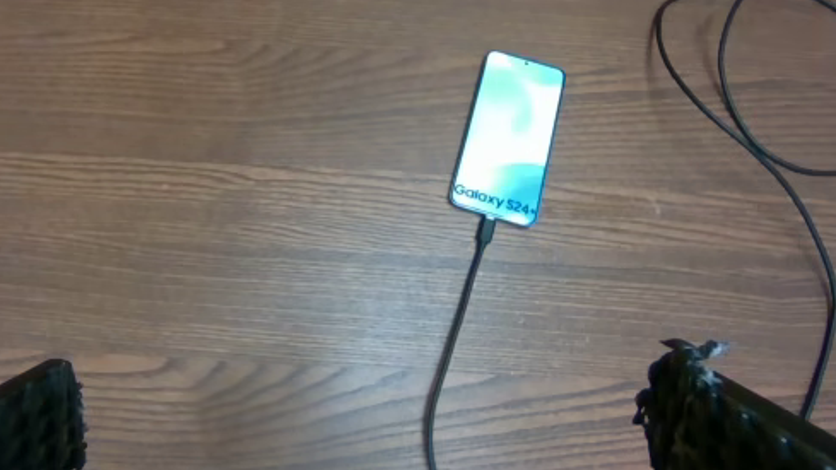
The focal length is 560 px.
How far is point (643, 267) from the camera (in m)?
0.47
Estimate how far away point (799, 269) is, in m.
0.47
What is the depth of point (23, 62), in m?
0.50
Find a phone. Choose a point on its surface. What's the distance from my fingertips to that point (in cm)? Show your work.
Where the fingertips would meet: at (342, 390), depth ≈ 9.5 cm
Phone: at (496, 187), depth ≈ 47.4 cm
Forward = object depth - fingertip depth = 47.4 - 9.5 = 37.9 cm
Right of the fingertips ≈ 12.7 cm
Down from the fingertips ≈ -4.0 cm
Straight-line distance = sqrt(forward^2 + right^2 + down^2) = sqrt(37.9^2 + 12.7^2 + (-4.0)^2) = 40.2 cm
